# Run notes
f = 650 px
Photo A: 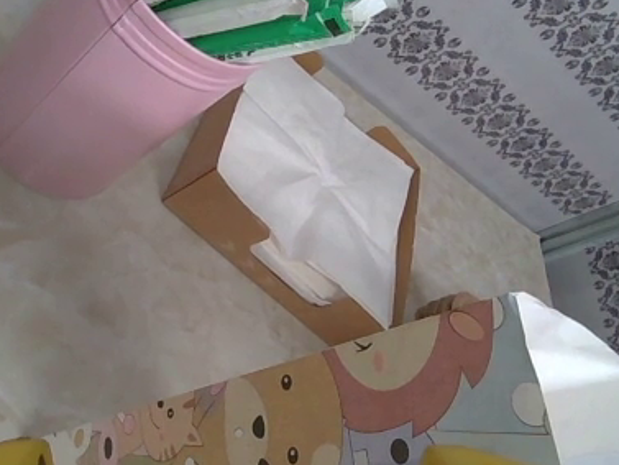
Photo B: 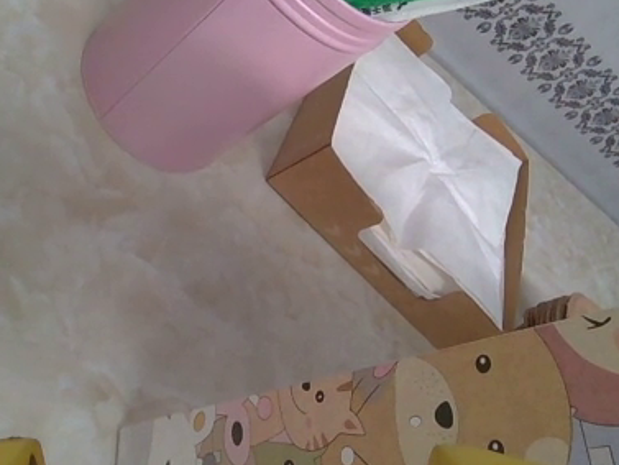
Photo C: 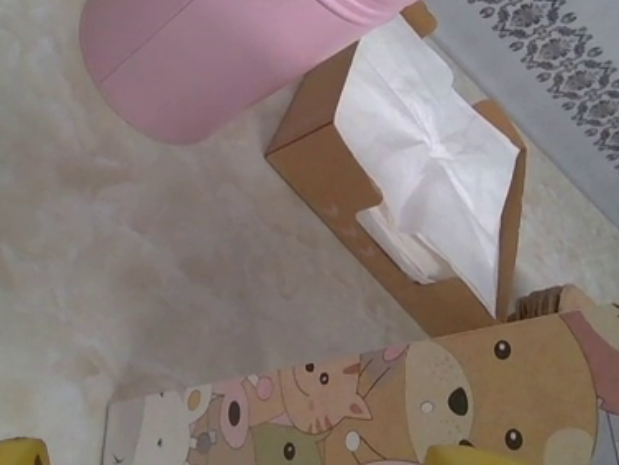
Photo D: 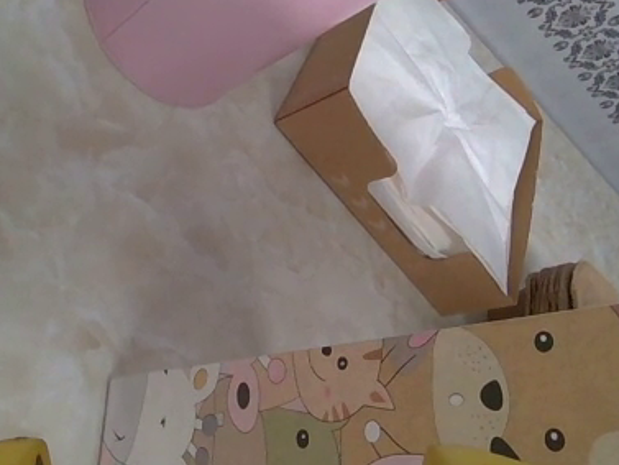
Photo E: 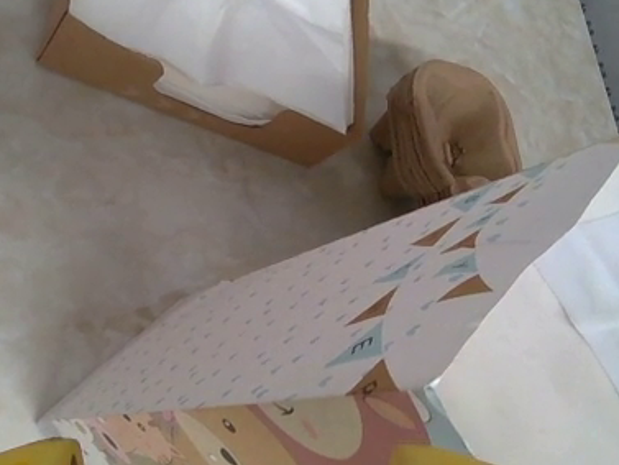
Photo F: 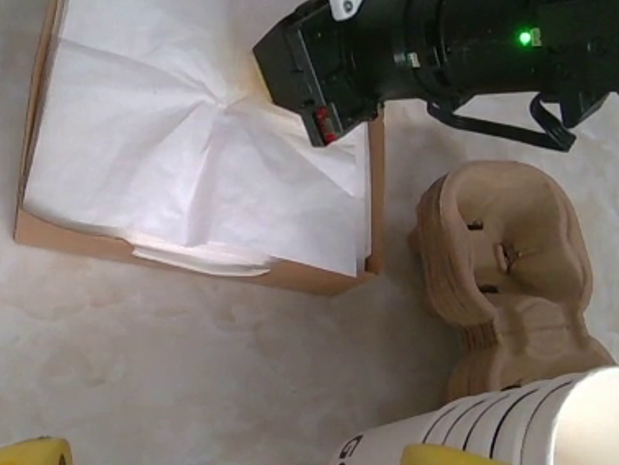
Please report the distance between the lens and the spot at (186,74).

38.3 cm

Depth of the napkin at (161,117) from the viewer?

36.7 cm

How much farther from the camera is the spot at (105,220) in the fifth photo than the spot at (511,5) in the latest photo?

10.7 cm

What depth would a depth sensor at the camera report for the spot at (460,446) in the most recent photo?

27.3 cm

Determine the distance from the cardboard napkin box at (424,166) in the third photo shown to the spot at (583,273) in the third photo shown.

40.0 cm

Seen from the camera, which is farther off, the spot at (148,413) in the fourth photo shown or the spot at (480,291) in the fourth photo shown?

the spot at (480,291) in the fourth photo shown

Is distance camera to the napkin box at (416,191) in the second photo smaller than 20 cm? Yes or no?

no

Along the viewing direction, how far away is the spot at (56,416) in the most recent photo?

33.5 cm

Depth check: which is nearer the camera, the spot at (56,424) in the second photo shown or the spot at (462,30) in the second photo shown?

the spot at (56,424) in the second photo shown

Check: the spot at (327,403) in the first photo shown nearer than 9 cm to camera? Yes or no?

no

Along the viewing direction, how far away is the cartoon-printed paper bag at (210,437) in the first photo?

21.6 cm

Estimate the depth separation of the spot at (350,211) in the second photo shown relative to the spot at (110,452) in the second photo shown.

13.5 cm

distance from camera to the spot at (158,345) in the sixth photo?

37.1 cm

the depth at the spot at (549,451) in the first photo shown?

14.4 cm

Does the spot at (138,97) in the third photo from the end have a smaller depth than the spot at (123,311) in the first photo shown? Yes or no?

yes

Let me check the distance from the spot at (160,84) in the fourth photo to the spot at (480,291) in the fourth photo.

26.4 cm

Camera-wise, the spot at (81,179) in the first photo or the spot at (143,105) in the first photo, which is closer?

the spot at (143,105) in the first photo

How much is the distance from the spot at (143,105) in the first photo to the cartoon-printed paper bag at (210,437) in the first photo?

17.7 cm

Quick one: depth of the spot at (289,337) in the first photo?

50.5 cm

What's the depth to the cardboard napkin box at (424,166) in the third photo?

48.4 cm

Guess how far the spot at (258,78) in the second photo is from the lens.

30.9 cm

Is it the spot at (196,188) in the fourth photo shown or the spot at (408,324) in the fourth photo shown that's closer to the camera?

the spot at (196,188) in the fourth photo shown

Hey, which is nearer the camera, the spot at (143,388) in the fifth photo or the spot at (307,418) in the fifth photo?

the spot at (307,418) in the fifth photo

